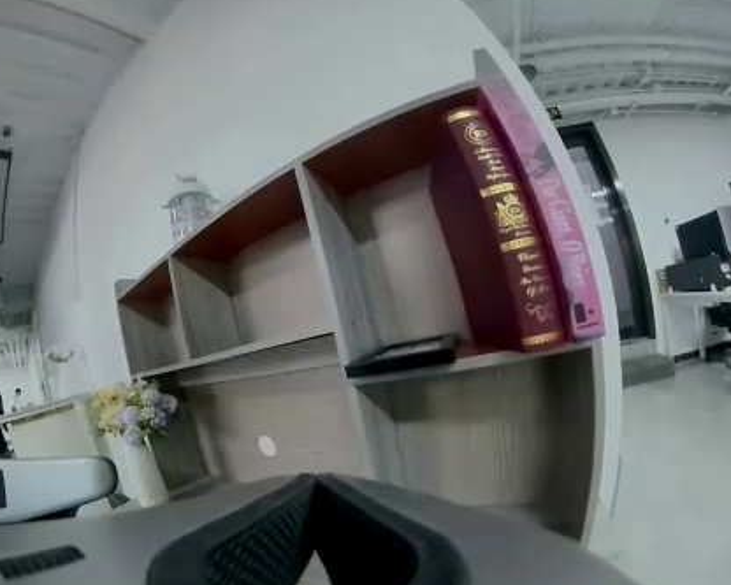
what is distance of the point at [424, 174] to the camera Approximately 398 millimetres
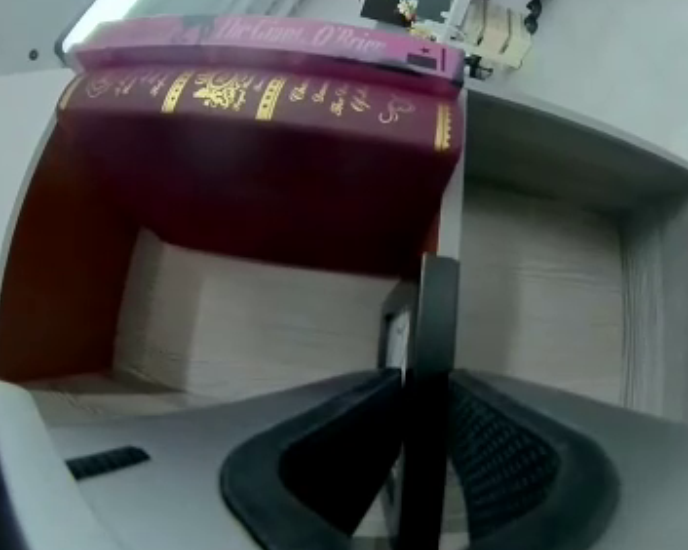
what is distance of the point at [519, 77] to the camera Approximately 1638 millimetres
